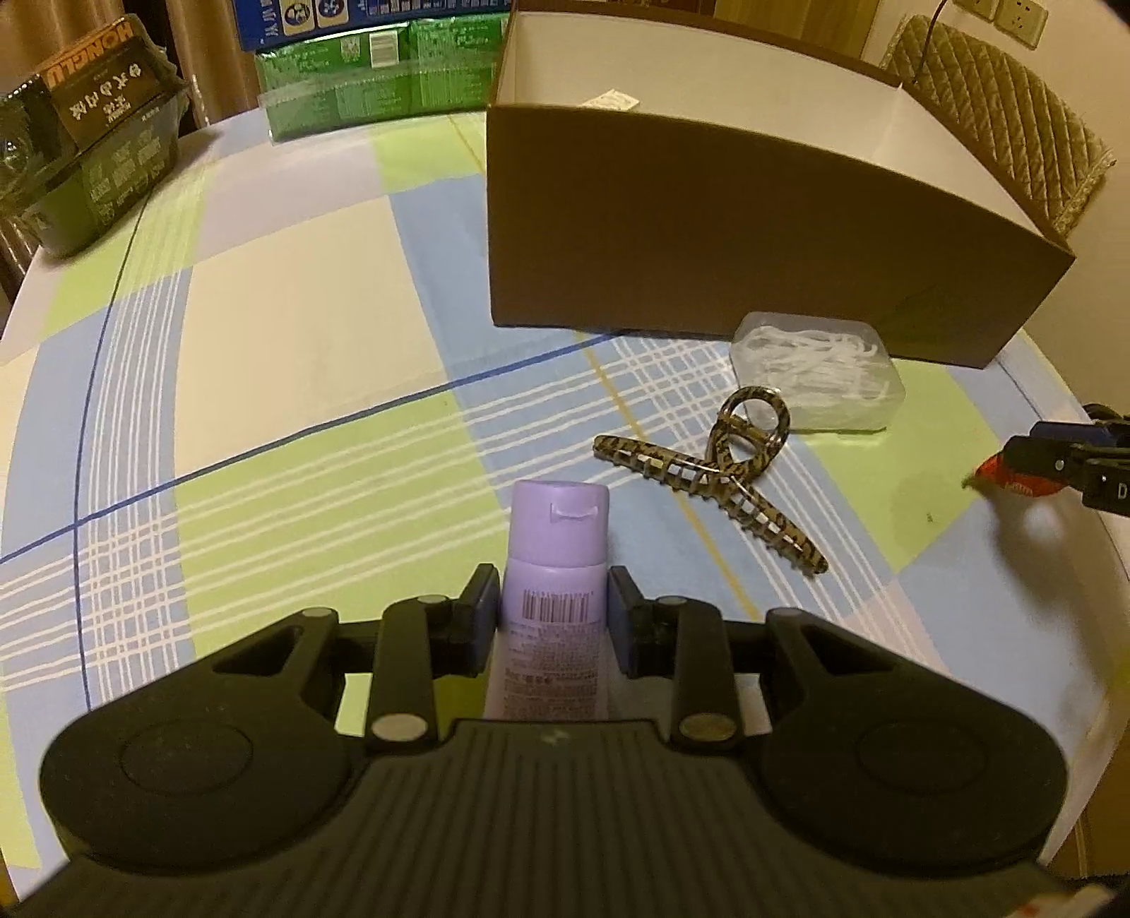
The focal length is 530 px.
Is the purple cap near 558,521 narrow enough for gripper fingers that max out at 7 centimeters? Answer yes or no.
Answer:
yes
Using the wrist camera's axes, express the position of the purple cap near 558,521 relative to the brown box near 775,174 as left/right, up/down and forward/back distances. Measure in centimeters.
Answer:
8.8 centimeters left, 13.0 centimeters down, 4.0 centimeters back
